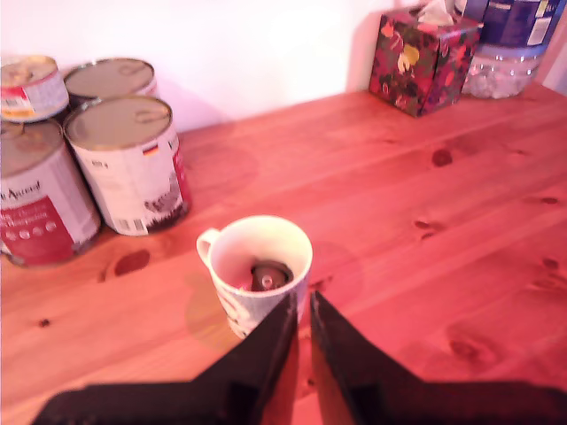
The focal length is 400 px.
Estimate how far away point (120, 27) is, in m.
0.46
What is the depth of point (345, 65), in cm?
63.8
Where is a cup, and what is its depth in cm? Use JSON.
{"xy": [229, 251], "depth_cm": 33.1}
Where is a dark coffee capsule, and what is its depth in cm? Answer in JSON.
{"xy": [270, 274], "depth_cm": 35.1}
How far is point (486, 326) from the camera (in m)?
0.35
